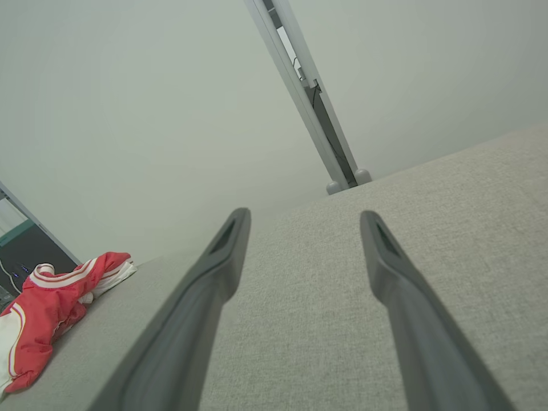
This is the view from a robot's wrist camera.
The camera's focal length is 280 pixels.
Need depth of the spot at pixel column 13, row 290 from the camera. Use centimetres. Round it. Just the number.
175
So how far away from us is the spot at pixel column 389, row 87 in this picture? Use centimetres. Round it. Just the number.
61
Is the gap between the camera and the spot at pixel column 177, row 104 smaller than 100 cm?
Yes
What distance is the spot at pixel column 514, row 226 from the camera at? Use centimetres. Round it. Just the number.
20
